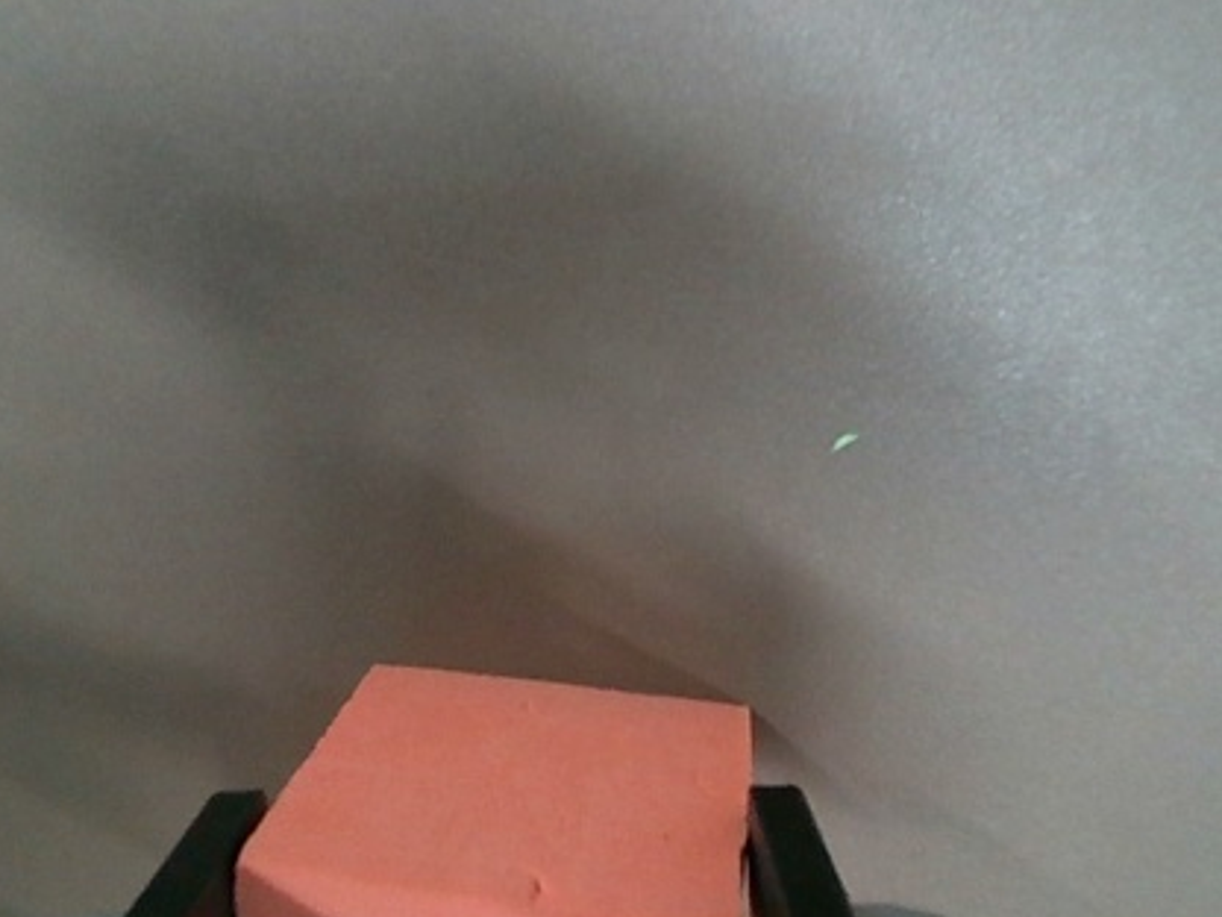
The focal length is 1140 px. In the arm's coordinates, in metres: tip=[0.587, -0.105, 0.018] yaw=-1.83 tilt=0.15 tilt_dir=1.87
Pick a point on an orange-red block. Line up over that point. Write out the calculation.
Orange-red block: at (503, 894)
Spot straight below the gripper: (507, 827)
Gap right in the picture ≈ 0.006 m
Gap up in the picture ≈ 0.012 m (measured in the arm's xy plane; from this camera angle, the point appears below the landing spot)
Picture right, in the arm's axes = (cos(yaw), sin(yaw)) = (cos(-1.83), sin(-1.83)) = (-0.256, -0.967)
Picture up, in the arm's axes = (-sin(yaw), cos(yaw)) = (0.967, -0.256)
Move = gap right × picture right + gap up × picture up = 0.006 × (-0.256, -0.967) + 0.012 × (0.967, -0.256) = (0.010, -0.009) m
Goal = tip + move = (0.587, -0.105) + (0.010, -0.009) = (0.597, -0.114) m
Distance to move = √(0.010² + (-0.009)²) = 0.013 m
Lined up to begin with (within 0.02 m)? 0.013 < 0.02, so yes
